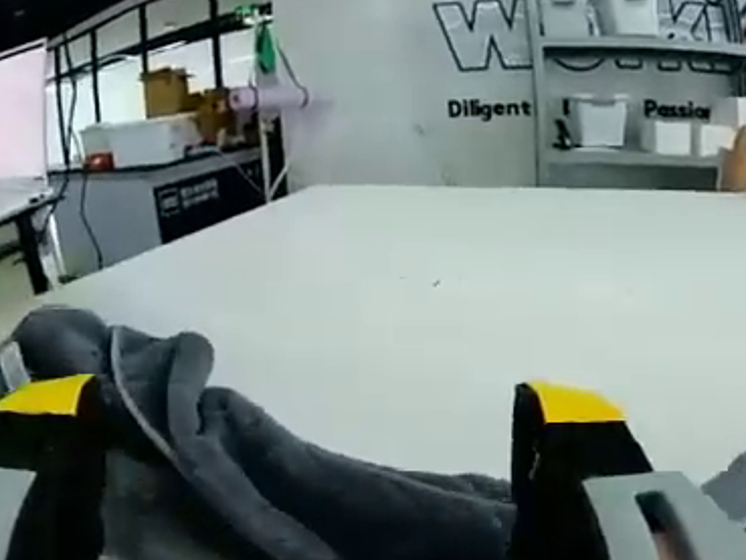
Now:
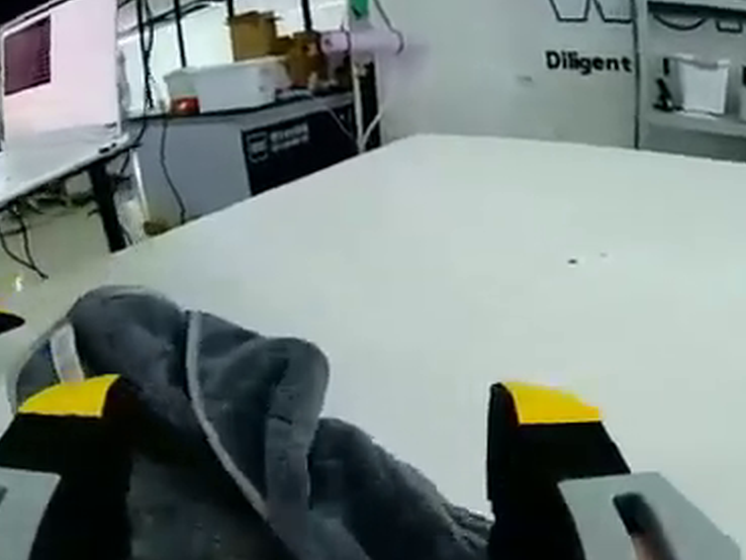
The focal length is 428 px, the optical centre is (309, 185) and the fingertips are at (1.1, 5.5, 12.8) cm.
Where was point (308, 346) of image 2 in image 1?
[197, 339]
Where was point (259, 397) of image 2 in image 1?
[161, 382]
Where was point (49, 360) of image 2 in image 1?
out of view
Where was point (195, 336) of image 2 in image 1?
[117, 343]
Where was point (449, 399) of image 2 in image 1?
[348, 392]
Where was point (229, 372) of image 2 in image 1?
[139, 365]
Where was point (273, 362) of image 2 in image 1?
[166, 355]
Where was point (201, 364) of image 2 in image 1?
[122, 362]
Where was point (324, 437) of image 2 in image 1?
[210, 408]
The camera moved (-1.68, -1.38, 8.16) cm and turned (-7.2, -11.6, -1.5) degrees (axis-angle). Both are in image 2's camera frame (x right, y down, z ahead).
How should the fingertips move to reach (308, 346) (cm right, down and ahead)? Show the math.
Same point in image 1: (197, 339)
Lens distortion: small
With the camera's turn undone = (197, 339) rotated by (7.2, 11.6, 1.5) degrees = (285, 275)
Parallax in y = 275 - 346 = -71 px
Pixels from centre = 275 - 185 = 90 px
Depth = (focal length · move down - pixels from centre · move ahead) / parallax = (428 · (-1.38) - 90 · 8.16) / (-71) = (-590.64 - 734.4) / (-71) = -1325.04 / (-71) = 18.7 cm
Right of the camera ≈ 0.0 cm
Down from the camera ≈ 7.4 cm
From the fingertips = (right, down, depth) - fingertips = (0.0, 7.4, 18.7) - (1.1, 5.5, 12.8) = (-1.1, 1.9, 5.9) cm
Would closing now pinch that exact spot? no
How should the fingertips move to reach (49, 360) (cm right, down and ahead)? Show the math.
Same point in image 1: out of view, so can't triangulate
Depth ≈ 26.2 cm
Right of the camera ≈ -19.8 cm
Down from the camera ≈ 13.4 cm
From the fingertips = (right, down, depth) - fingertips = (-19.8, 13.4, 26.2) - (1.1, 5.5, 12.8) = (-20.9, 7.9, 13.4) cm
Would closing now pinch that exact spot? no
